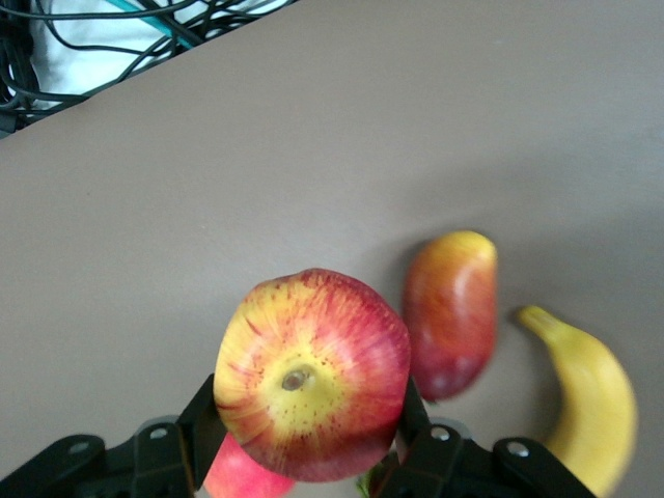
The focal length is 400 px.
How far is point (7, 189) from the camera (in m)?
0.387
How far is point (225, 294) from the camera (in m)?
0.348
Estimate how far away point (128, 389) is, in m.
0.373
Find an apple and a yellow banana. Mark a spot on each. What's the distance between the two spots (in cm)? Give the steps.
Apple: at (314, 358), depth ≈ 12.6 cm
Yellow banana: at (593, 438), depth ≈ 26.4 cm
Gap in the image plane ≈ 19.9 cm
Depth gap = 26.4 - 12.6 = 13.8 cm
Straight-line distance = sqrt(gap in the image plane^2 + depth gap^2) = sqrt(19.9^2 + 13.8^2) = 24.2 cm
